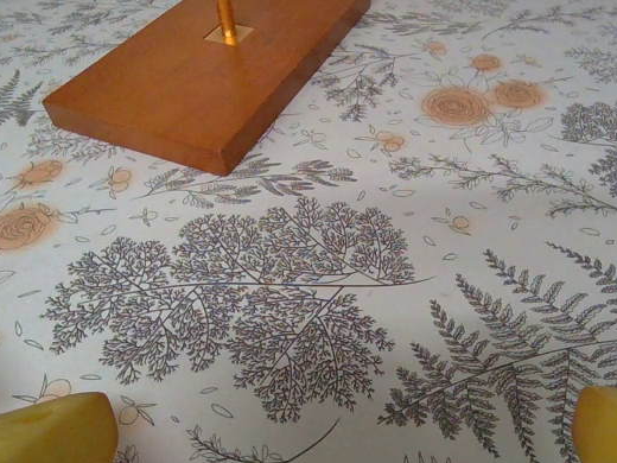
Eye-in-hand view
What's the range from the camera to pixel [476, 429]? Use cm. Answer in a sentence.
Pixel [476, 429] has a depth from the camera of 15.4 centimetres.
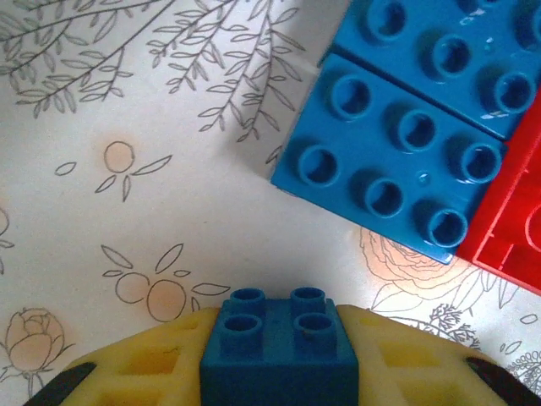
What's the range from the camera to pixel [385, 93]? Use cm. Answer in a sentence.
Pixel [385, 93] has a depth from the camera of 7.2 centimetres.
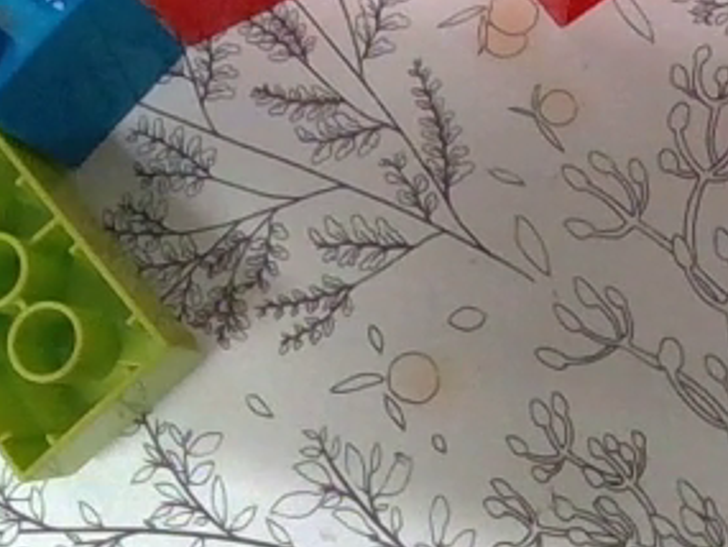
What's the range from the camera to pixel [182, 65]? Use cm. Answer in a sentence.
Pixel [182, 65] has a depth from the camera of 19.2 centimetres.
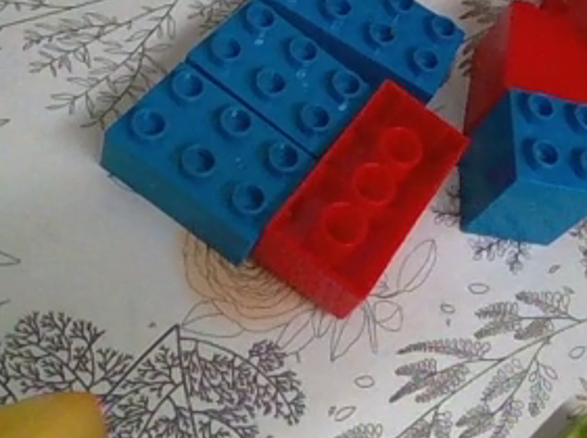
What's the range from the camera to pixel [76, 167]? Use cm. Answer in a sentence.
Pixel [76, 167] has a depth from the camera of 23.2 centimetres.
